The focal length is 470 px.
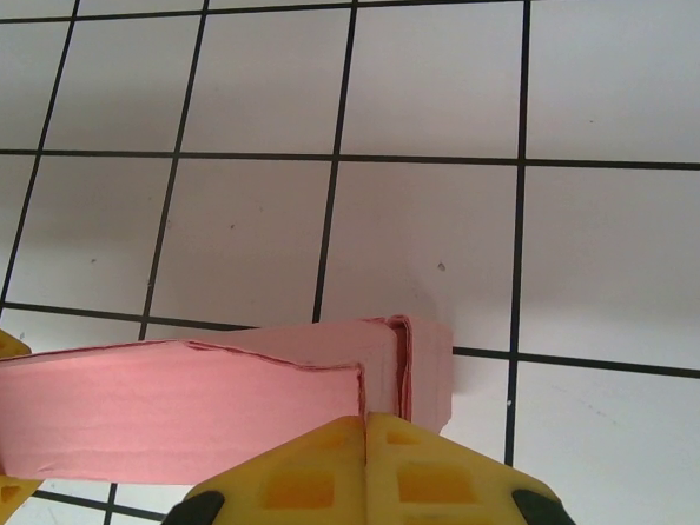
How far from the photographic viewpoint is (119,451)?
128 mm

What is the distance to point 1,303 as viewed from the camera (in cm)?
28.4

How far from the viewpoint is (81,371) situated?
13.0 centimetres

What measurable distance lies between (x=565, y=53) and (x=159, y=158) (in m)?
0.241

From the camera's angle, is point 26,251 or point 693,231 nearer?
point 693,231

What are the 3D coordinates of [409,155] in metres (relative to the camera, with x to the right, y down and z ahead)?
(0.033, -0.058, 0.255)

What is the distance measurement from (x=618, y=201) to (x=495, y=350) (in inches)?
3.78

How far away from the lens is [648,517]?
0.196 meters

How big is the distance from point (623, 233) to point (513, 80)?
100 millimetres

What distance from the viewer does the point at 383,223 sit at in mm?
249

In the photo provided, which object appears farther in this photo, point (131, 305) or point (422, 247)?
point (131, 305)

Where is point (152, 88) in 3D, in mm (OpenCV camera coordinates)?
(-126, -111, 299)

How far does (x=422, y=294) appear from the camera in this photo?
0.237 meters

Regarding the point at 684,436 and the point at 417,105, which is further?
the point at 417,105

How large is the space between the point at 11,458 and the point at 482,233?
8.30 inches

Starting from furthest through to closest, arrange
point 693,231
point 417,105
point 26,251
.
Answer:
point 26,251 → point 417,105 → point 693,231

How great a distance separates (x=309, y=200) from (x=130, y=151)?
12.3cm

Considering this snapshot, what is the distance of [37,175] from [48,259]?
0.194 ft

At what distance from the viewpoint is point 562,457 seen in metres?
0.208

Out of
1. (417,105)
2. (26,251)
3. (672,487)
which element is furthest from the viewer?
(26,251)

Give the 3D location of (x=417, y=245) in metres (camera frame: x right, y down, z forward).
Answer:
(0.035, -0.009, 0.243)

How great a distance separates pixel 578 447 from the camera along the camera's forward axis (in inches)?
8.17

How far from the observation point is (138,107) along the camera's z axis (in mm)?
297
